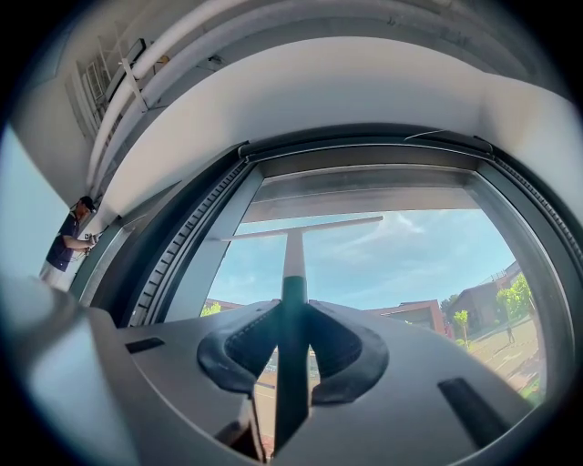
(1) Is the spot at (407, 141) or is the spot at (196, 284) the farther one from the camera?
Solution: the spot at (407, 141)
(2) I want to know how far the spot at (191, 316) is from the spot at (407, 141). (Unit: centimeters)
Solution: about 51 cm
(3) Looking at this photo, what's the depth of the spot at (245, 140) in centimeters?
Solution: about 39 cm
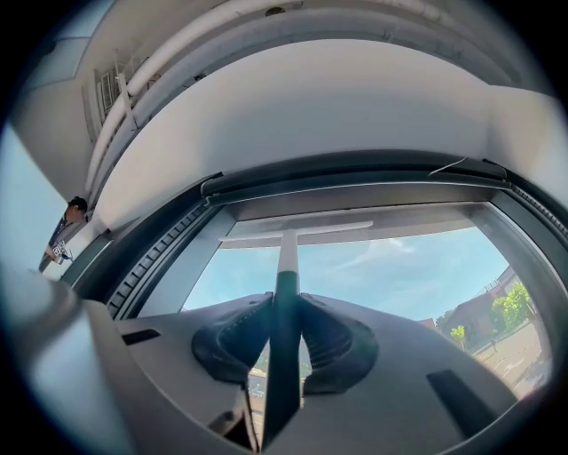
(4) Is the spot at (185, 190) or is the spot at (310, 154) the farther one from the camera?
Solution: the spot at (310, 154)
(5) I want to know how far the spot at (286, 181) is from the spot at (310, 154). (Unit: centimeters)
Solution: about 14 cm
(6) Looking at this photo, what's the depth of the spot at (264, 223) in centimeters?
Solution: about 29 cm
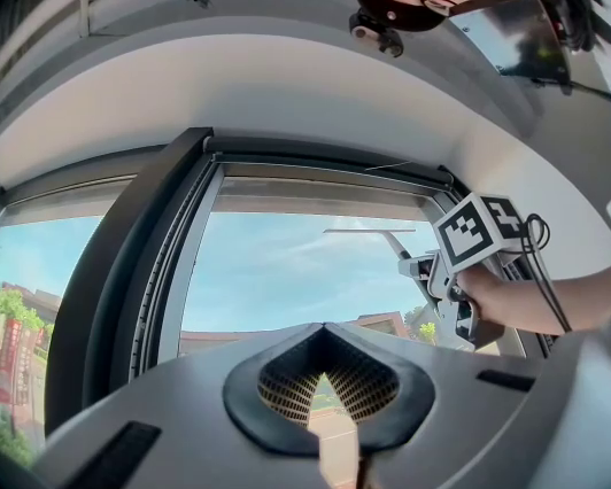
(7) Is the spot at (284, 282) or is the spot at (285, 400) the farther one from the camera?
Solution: the spot at (284, 282)
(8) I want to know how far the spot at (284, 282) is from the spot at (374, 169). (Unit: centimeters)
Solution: about 39 cm
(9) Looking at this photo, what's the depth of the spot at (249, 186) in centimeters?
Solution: about 48 cm
